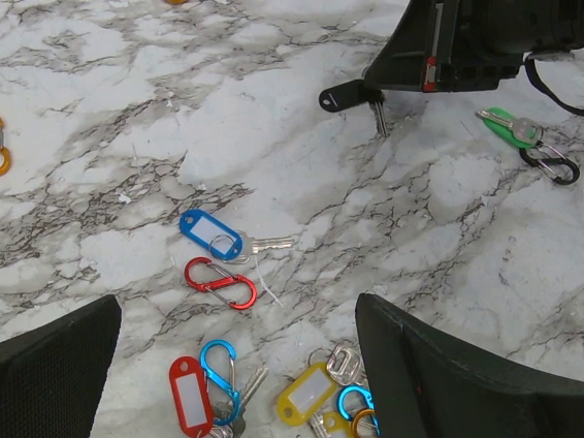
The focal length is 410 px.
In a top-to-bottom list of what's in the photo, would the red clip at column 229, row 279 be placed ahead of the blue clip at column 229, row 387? Yes.
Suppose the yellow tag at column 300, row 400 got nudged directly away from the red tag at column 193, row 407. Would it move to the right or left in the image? Right.
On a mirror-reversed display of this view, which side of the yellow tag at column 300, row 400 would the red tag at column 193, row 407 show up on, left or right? Right.
